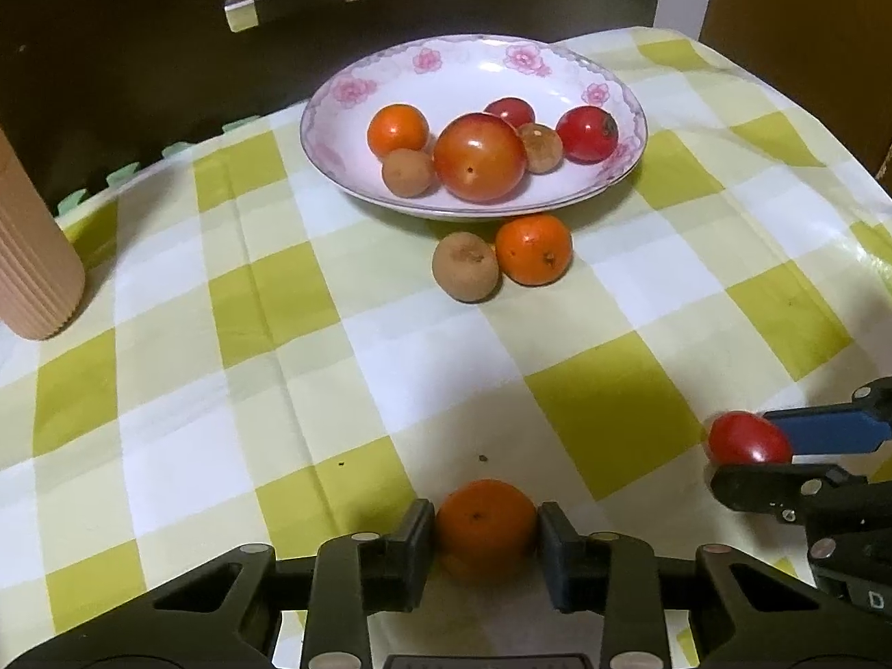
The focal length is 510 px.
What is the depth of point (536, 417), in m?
0.198
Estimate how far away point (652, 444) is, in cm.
19.4
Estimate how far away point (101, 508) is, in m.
0.166
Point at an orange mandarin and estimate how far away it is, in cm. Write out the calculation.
Pixel: (485, 527)
Edges: (486, 478), (486, 582)
Size in the image = 582 - 478 = 104 px
Real size ~ 3.1 cm
Depth = focal length * real size / size in the image = 510 * 3.1 / 104 = 15.2 cm
